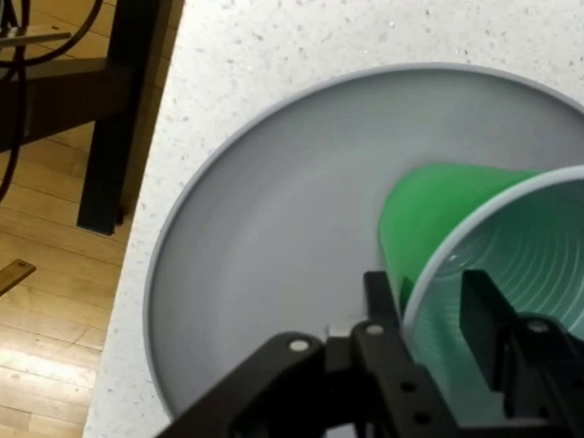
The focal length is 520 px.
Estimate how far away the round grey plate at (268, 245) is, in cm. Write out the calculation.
True span ≈ 20.5 cm
Edge pixels: (146, 308), (544, 87)
Span in the image = √((544 − 146)² + (308 − 87)²) = 455 px
Distance = focal length × true span ÷ span in the image = 520 × 20.5 ÷ 455 = 23.4 cm
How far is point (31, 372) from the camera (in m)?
1.279
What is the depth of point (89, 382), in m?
1.298
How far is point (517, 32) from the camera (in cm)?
22.7
